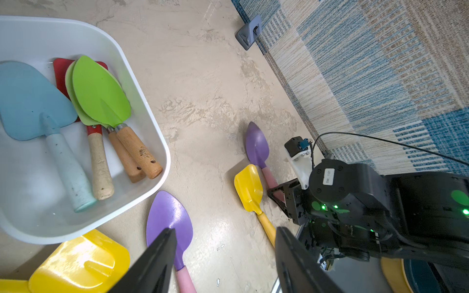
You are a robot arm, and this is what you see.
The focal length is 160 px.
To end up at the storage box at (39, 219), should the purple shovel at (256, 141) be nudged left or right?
left

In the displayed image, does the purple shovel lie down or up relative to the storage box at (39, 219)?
up

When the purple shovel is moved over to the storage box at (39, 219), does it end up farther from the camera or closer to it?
closer

